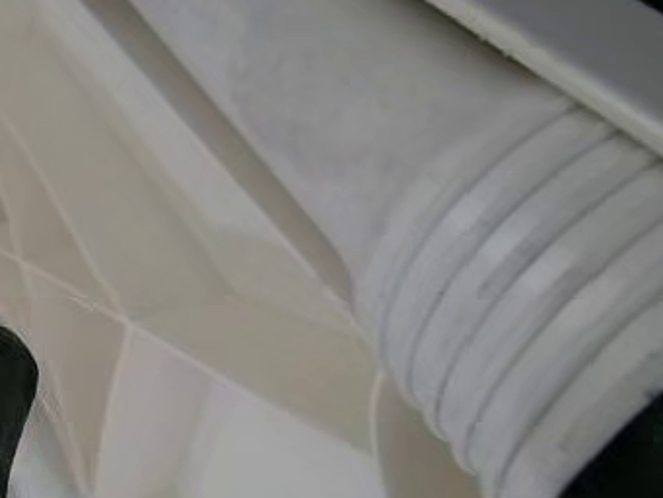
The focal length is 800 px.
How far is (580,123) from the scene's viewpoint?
0.08 metres

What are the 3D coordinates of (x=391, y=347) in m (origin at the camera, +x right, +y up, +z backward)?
(0.006, -0.010, -0.085)

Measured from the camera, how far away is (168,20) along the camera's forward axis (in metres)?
0.13

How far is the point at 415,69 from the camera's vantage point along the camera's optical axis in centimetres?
9.0

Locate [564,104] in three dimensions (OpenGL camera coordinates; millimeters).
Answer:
(21, 13, -78)

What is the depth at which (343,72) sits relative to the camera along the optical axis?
0.10m

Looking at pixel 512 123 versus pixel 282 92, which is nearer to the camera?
pixel 512 123

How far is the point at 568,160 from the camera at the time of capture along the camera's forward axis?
0.07 m

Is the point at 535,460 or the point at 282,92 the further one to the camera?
the point at 282,92

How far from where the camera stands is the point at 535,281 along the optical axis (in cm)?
7.3

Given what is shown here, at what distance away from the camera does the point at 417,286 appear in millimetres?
81

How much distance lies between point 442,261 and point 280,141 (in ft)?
0.12

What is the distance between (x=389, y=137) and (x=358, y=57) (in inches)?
0.49

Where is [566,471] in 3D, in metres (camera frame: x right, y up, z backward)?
(0.020, -0.019, -0.072)

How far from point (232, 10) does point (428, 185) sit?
47 millimetres

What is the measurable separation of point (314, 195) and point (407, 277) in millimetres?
23

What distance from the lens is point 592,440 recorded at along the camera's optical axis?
0.230ft

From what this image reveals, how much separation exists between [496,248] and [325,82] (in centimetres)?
3.4

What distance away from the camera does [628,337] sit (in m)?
0.07

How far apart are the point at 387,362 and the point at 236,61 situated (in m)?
0.05

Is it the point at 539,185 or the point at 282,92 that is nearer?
the point at 539,185
